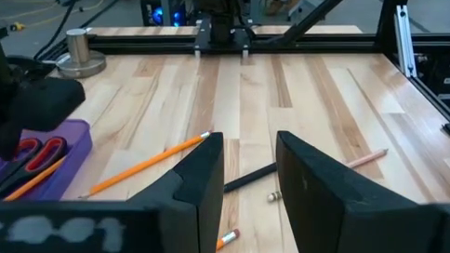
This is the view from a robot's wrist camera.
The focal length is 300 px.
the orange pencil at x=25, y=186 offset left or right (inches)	left 10
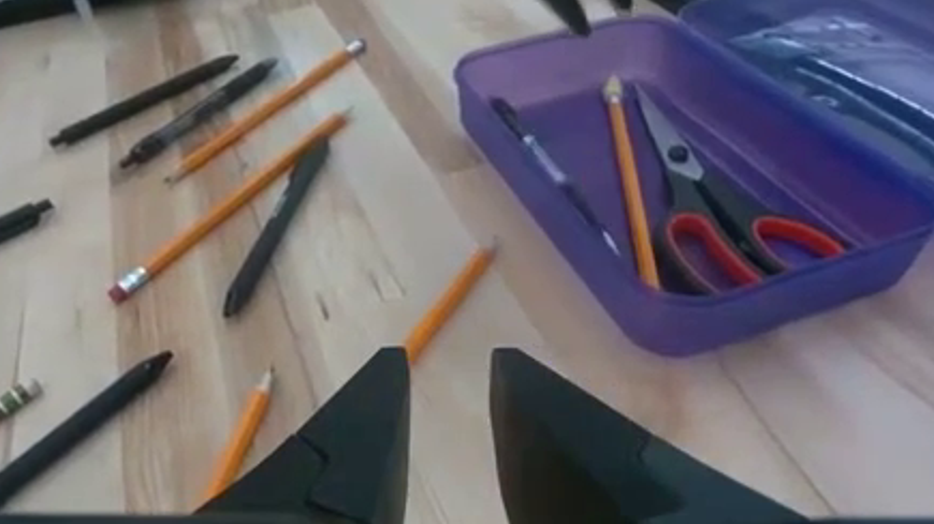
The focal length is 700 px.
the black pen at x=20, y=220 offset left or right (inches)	left 8
